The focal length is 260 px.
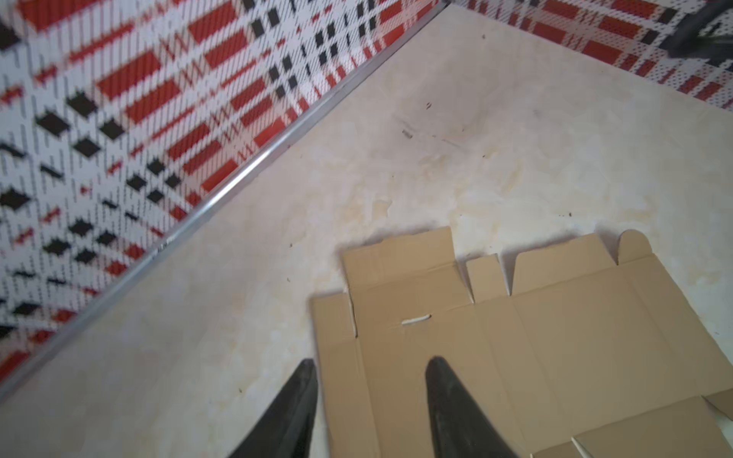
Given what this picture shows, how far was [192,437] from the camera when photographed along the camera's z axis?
11.27 inches

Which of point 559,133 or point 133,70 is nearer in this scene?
point 133,70

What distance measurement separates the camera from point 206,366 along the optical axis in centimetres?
31.5

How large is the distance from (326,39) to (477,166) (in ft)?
1.162

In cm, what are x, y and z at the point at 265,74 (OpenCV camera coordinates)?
(-17.5, -23.2, 42.2)

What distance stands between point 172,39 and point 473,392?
0.516m

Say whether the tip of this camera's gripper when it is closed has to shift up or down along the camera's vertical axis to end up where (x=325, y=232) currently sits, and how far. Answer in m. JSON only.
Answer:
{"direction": "up", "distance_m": 0.042}

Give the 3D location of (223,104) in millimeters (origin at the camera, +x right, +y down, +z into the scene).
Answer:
(-228, -174, 394)

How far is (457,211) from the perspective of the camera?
1.272ft

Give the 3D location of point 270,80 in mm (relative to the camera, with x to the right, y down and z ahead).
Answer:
(-171, -231, 436)

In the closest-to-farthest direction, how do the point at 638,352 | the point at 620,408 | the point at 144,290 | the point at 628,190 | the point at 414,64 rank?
the point at 620,408
the point at 638,352
the point at 144,290
the point at 628,190
the point at 414,64

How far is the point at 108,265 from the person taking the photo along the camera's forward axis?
0.378 m

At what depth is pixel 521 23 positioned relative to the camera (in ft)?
1.991

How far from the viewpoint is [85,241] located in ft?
1.116

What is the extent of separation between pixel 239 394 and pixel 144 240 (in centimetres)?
27.6

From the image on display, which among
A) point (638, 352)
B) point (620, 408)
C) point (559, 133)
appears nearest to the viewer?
point (620, 408)

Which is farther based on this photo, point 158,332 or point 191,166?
point 191,166

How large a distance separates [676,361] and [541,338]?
147 mm

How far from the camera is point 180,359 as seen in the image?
319 mm

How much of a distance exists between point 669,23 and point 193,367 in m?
0.921

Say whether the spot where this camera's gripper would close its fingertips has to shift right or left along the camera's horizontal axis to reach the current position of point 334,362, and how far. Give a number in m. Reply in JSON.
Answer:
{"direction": "left", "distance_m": 0.045}

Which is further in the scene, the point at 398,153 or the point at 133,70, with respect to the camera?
the point at 398,153

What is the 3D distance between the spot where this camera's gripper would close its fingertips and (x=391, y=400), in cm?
24.1

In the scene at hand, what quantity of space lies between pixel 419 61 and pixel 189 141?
1.460ft

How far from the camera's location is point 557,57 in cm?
51.7

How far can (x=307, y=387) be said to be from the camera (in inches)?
3.16

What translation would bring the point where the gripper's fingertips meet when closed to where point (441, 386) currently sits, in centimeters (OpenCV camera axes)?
(2.2, -0.5, -1.6)
